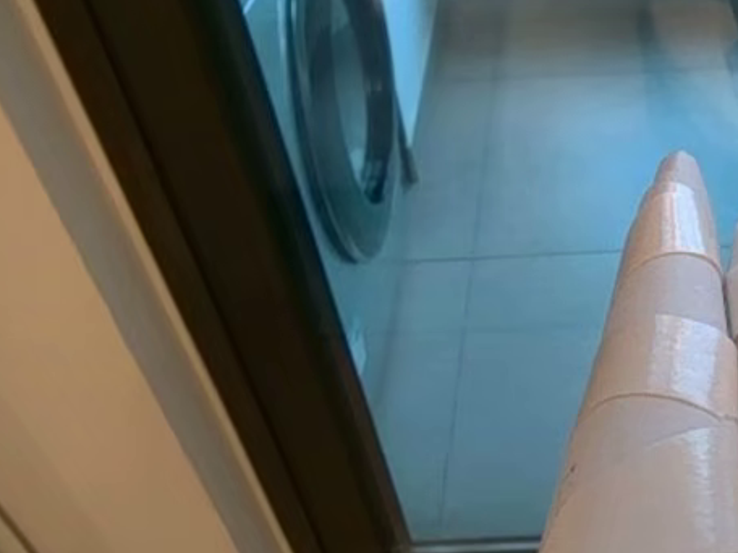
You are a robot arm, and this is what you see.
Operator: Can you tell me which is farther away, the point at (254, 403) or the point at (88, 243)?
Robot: The point at (254, 403)
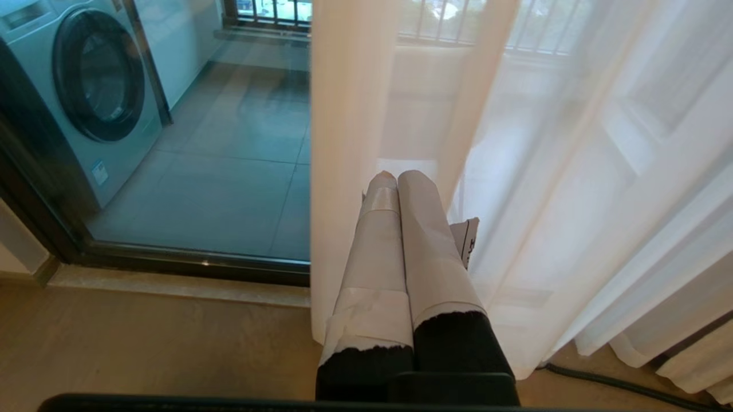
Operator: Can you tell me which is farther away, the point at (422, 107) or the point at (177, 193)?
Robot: The point at (177, 193)
